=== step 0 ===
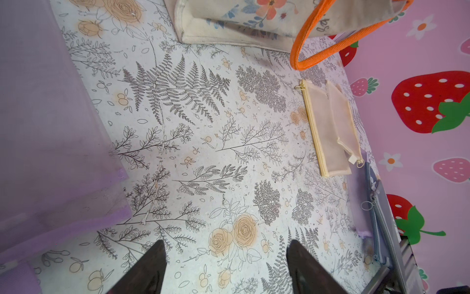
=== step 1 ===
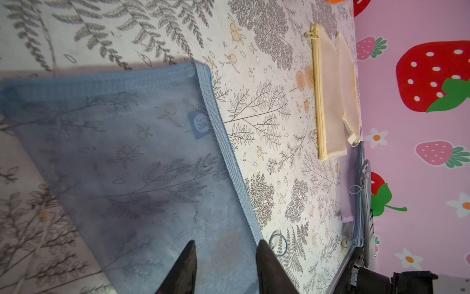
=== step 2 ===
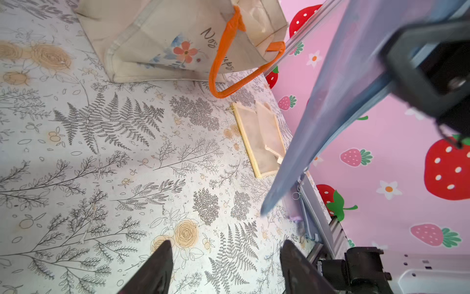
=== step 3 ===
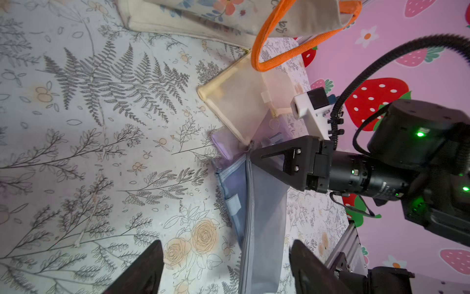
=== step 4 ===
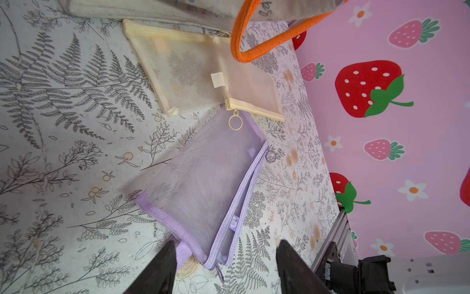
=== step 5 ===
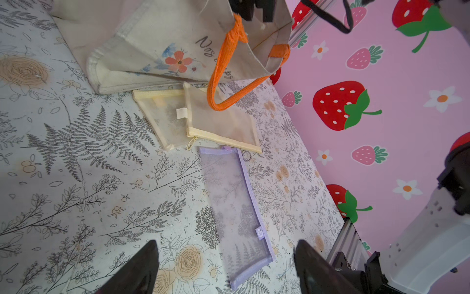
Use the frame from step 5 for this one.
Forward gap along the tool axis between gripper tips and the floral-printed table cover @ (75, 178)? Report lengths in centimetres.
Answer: 10.1 centimeters
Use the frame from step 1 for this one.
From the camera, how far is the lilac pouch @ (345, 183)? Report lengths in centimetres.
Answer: 38.0 centimeters
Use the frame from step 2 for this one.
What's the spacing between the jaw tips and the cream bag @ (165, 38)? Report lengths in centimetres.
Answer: 29.0 centimeters
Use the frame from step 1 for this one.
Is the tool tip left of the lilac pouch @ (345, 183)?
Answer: yep
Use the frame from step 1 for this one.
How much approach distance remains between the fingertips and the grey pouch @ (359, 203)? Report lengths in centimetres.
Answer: 21.5 centimeters
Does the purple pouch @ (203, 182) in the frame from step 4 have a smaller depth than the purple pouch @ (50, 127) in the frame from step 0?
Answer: nope
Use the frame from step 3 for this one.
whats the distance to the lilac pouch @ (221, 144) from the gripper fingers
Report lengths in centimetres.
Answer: 18.6 centimeters
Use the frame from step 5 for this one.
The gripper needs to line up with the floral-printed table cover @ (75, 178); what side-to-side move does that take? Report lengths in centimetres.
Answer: left by 18.4 centimeters
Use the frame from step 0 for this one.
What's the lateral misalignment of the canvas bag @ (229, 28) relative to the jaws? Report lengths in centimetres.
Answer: left by 0.1 centimeters
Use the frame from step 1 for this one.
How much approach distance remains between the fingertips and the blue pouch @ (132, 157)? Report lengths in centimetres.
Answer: 3.2 centimeters
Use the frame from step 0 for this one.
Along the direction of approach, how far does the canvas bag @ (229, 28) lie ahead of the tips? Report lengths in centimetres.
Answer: 30.0 centimeters
